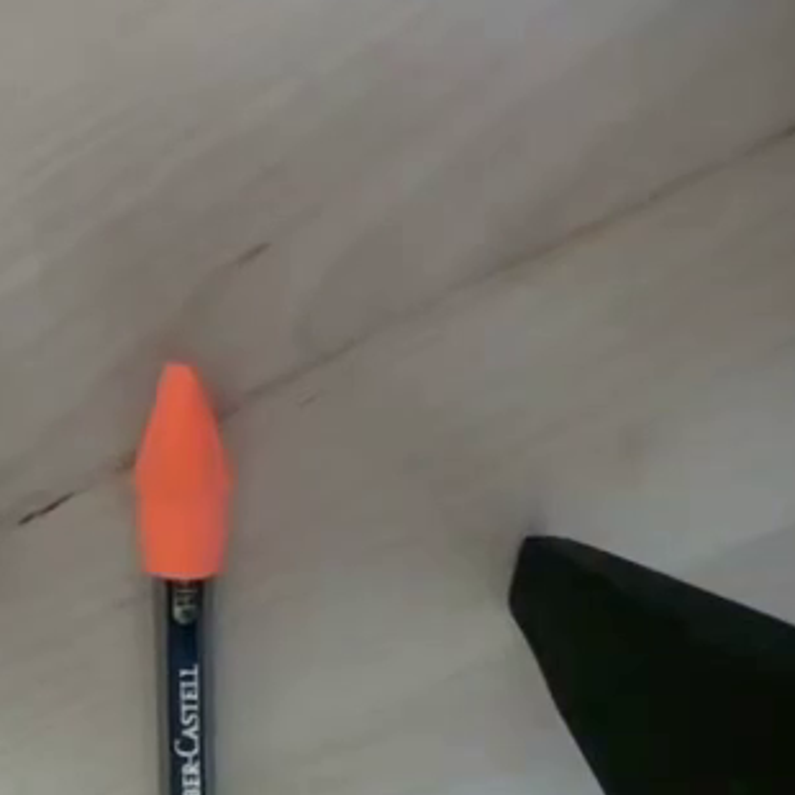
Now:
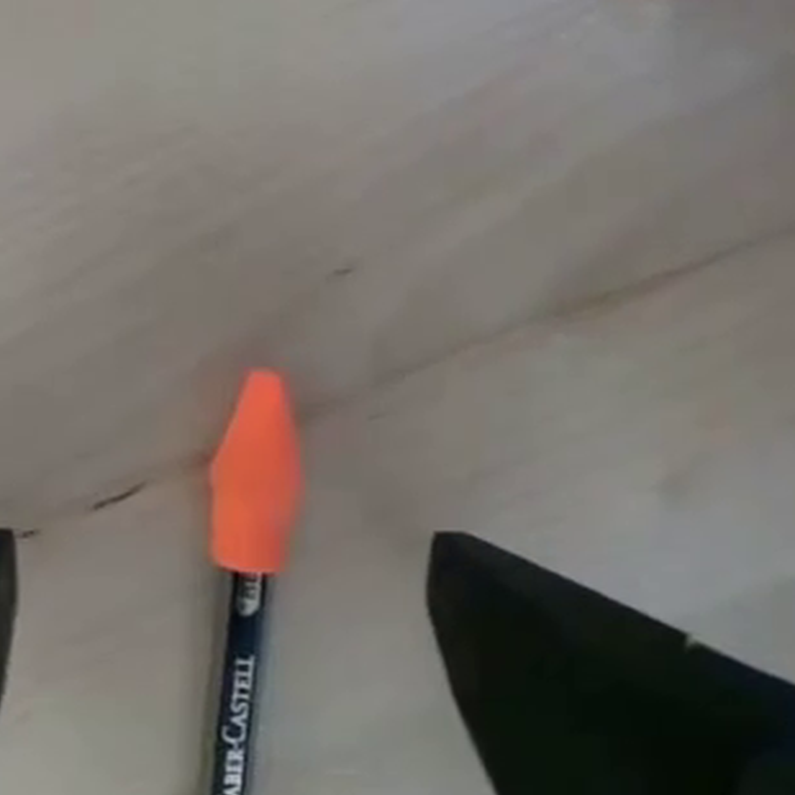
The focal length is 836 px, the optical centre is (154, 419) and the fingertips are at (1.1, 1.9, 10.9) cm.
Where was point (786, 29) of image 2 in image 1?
out of view
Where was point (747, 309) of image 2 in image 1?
[700, 245]
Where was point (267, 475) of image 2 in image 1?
[191, 477]
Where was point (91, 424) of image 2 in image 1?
[8, 435]
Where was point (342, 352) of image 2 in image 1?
[264, 336]
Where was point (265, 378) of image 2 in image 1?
[178, 373]
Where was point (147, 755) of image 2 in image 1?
[106, 775]
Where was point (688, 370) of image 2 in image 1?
[643, 317]
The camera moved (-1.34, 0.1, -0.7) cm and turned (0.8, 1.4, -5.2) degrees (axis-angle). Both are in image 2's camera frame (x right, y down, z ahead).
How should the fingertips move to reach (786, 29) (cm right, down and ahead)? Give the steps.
In image 1: out of view, so can't triangulate
Estimated depth ≈ 10.7 cm
Right of the camera ≈ 8.2 cm
Down from the camera ≈ -5.1 cm
Offset = (right, down, depth) - fingertips = (8.2, -5.1, 10.7) - (1.1, 1.9, 10.9) = (7.1, -7.0, -0.2) cm
Between the fingers? no
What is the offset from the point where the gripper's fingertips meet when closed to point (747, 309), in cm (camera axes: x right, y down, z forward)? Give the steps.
In image 1: (700, 245)
Lens distortion: small
With the camera's turn undone = (700, 245) rotated by (-0.8, -1.4, 5.2) degrees = (683, 308)
Parallax in x = 683 - 747 = -64 px
Pixels from centre = 683 - 154 = 529 px
Depth = (focal length * move right - pixels from centre * move ahead) / parallax = (836 * (-1.34) - 529 * (-0.7)) / (-64) = (-1120.24 - (-370.3)) / (-64) = -749.94 / (-64) = 11.7 cm
Right of the camera = (x - centre x) * depth / focal length = (747 - 154) * 11.7 / 836 = 8.3 cm
Down from the camera = (y - centre y) * depth / focal length = (309 - 419) * 11.7 / 836 = -1.5 cm
Offset = (right, down, depth) - fingertips = (8.3, -1.5, 11.7) - (1.1, 1.9, 10.9) = (7.2, -3.4, 0.8) cm
Between the fingers? no
